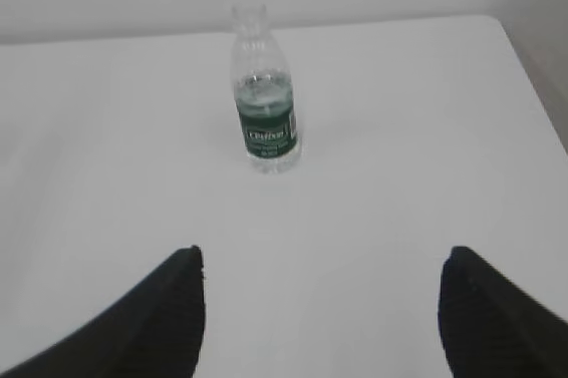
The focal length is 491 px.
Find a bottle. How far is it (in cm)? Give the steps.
Position in the image: (266, 90)
Edges: (233, 92), (292, 84)
Size in the image = √((292 - 233)² + (92 - 84)²) = 60 px
Real size ≈ 5.5 cm
Depth = focal length · real size / size in the image = 491 · 5.5 / 60 = 45.0 cm
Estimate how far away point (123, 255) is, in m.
0.450
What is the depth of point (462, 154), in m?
0.523
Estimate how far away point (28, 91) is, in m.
0.640
